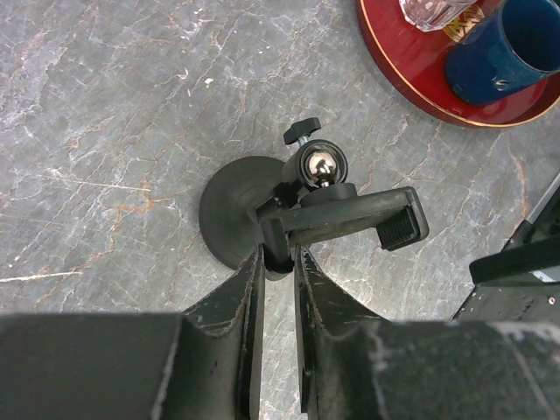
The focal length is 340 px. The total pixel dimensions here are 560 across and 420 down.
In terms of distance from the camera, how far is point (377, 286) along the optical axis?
0.35 meters

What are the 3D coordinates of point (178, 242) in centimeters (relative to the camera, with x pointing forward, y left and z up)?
(30.8, 9.5, -2.8)

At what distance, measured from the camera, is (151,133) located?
0.32 meters

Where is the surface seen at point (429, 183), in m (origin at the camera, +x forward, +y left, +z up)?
(0.379, -0.160, 0.031)

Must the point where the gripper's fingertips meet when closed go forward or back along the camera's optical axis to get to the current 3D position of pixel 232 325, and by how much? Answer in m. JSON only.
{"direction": "back", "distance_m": 0.081}

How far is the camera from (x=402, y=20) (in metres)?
0.40

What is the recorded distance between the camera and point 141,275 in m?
0.30

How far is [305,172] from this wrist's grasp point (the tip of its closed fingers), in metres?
0.04

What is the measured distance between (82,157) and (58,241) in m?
0.07

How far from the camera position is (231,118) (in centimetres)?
33.7

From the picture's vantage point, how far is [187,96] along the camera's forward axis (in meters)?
0.33

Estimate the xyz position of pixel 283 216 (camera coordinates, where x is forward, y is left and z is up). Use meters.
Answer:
(0.138, 0.000, -0.002)

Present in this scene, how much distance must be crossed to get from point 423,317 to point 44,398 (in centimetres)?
37.4

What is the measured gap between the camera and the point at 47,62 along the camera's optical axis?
0.30 meters

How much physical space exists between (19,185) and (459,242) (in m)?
0.43

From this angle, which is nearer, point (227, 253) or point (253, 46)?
point (227, 253)

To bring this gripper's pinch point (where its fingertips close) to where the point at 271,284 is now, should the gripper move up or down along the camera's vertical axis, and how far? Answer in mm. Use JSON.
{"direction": "down", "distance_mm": 50}

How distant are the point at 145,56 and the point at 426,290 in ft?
1.20

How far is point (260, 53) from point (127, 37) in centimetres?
12.9

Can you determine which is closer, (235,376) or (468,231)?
(235,376)

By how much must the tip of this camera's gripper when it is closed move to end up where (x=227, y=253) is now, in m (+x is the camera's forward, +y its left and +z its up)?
(0.158, 0.050, -0.019)

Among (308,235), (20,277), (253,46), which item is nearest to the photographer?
(308,235)

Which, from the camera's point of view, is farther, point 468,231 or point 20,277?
point 468,231

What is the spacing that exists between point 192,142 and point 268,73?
0.352ft

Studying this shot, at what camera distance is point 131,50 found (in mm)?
324

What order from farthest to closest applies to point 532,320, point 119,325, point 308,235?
point 532,320
point 308,235
point 119,325

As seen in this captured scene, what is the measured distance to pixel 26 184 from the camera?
28.7 cm
